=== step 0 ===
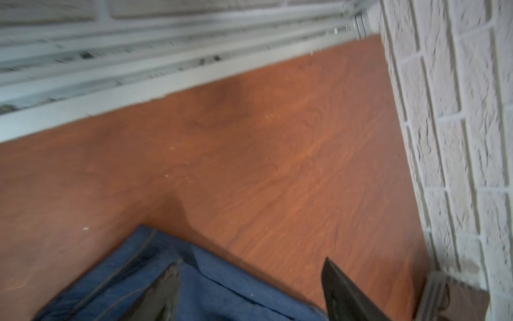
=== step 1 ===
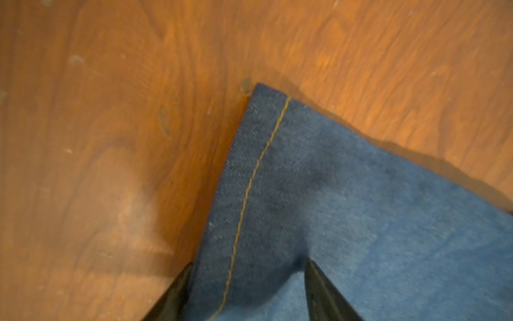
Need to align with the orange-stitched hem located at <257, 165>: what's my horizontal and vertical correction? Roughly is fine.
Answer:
0 centimeters to the right / 5 centimeters up.
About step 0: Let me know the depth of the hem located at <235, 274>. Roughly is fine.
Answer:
20 centimeters.
